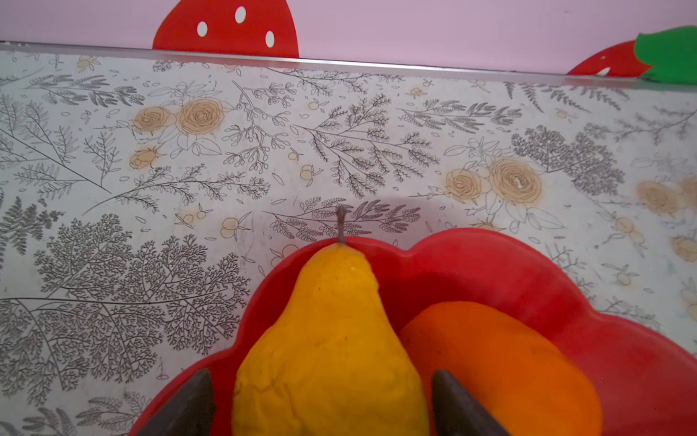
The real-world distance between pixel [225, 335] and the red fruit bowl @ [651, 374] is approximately 8 inches.
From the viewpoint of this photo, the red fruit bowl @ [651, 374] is 5 inches away.
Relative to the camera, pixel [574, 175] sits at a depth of 9 inches.
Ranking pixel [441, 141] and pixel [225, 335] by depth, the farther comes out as pixel [441, 141].
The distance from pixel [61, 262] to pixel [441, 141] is 11 inches.
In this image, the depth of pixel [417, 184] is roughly 9 inches.
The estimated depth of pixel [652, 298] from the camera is 8 inches.
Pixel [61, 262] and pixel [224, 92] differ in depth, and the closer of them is pixel [61, 262].
